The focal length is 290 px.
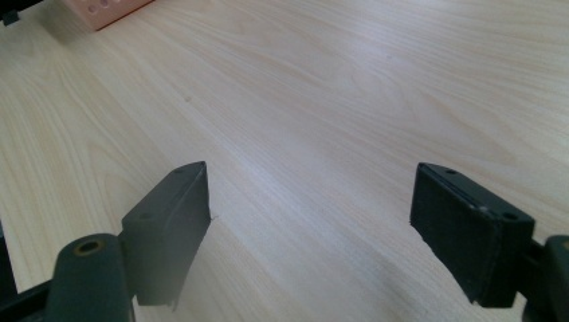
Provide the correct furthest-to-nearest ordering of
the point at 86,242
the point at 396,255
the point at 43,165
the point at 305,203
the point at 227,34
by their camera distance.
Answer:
the point at 227,34 > the point at 43,165 > the point at 305,203 > the point at 396,255 > the point at 86,242

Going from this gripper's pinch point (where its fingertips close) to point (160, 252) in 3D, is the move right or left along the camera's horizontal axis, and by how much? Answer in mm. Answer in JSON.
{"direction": "left", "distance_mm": 37}

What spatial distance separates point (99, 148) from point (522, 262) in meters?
0.253

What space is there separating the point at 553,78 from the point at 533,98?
0.075 ft

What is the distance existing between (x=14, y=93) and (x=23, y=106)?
3.6cm

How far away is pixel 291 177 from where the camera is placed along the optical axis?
0.175m

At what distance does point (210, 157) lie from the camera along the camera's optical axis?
0.643 ft

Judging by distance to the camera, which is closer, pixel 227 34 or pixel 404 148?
pixel 404 148

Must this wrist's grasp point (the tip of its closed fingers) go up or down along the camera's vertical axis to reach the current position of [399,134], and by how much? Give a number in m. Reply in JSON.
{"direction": "up", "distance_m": 0.022}

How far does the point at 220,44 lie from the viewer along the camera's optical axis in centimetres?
27.6

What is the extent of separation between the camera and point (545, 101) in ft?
0.571

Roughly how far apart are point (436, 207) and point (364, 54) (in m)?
0.176

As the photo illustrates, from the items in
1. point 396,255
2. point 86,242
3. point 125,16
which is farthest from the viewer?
point 125,16

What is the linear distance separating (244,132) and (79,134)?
0.471 feet

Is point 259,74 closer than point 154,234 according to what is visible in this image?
No

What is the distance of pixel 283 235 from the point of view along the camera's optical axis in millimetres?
155

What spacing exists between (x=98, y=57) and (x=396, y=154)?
316 millimetres

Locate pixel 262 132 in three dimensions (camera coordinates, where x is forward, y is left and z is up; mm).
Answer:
(201, 15, 20)

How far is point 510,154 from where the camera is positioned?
15.8 cm

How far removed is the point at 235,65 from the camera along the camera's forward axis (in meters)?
0.252

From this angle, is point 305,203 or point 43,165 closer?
point 305,203

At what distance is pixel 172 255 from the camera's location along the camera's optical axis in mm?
69

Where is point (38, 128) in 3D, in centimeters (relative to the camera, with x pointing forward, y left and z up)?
(25.4, 21.6, 2.8)

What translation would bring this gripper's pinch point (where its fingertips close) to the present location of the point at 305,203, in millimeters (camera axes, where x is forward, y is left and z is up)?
(51, -3, -17)

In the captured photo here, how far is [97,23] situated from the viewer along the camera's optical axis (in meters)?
0.340

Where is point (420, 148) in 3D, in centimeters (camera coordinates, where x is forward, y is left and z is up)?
(17.1, -8.0, 0.7)

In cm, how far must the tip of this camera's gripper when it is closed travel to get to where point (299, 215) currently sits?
5.3
